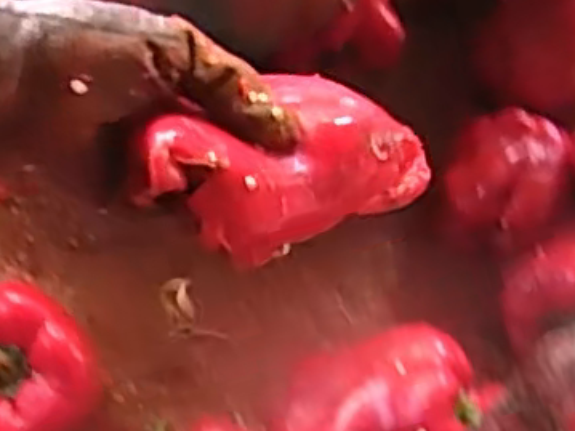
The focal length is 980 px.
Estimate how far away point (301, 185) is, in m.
0.378
